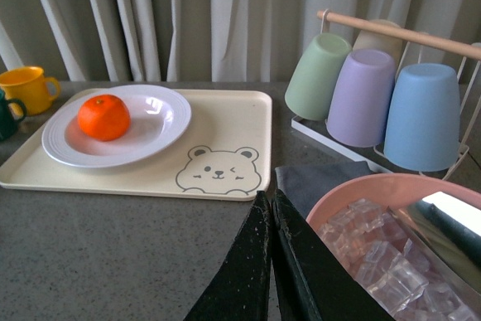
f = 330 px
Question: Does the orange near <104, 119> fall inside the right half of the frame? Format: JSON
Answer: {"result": "no"}

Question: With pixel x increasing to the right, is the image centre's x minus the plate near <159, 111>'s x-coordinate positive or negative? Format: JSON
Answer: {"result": "positive"}

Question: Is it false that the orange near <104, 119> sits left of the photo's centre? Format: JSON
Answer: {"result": "no"}

